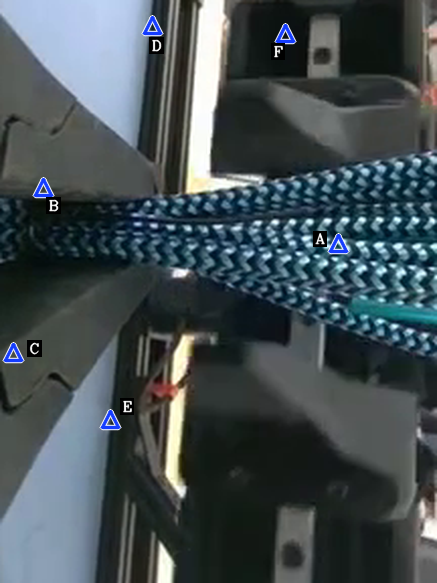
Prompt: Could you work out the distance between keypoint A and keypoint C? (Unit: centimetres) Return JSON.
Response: {"result_cm": 4.8}

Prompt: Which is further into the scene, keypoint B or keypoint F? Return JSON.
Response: {"result": "keypoint F"}

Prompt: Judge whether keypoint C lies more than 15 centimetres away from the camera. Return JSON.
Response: {"result": false}

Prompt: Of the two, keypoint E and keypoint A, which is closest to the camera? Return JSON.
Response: {"result": "keypoint A"}

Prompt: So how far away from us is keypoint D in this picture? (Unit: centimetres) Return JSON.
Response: {"result_cm": 66.2}

